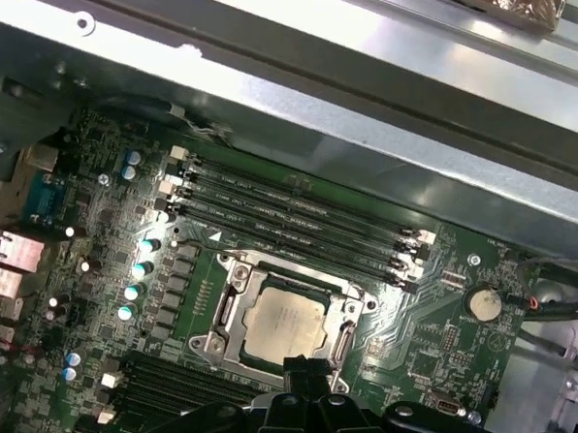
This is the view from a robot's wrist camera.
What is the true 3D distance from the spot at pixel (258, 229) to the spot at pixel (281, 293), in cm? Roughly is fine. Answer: About 4 cm.
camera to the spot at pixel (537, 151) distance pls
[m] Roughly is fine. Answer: About 0.09 m.
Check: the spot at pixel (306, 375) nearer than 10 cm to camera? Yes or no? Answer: No.
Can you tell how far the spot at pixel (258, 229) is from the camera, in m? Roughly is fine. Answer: About 0.23 m.
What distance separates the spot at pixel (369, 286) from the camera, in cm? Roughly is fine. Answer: About 24 cm.
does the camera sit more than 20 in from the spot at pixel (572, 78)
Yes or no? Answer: No.
